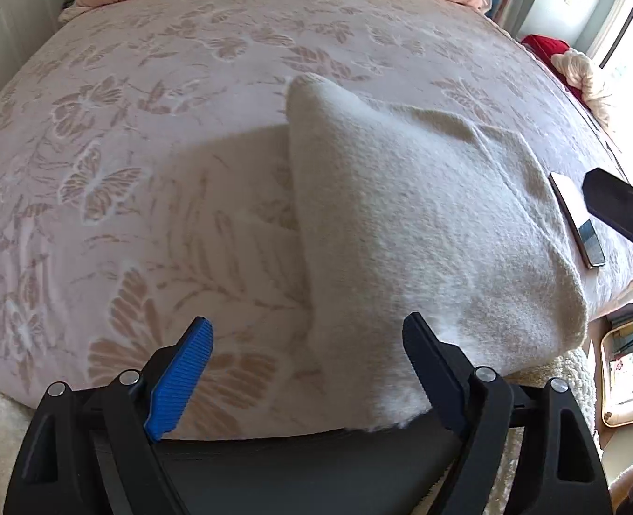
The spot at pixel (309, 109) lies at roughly 19.7 cm from the camera.
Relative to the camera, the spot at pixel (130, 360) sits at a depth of 16.6 cm.
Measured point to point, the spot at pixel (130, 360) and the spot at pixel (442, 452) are 25.9 cm apart.
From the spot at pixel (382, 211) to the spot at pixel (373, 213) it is 0.6 cm.
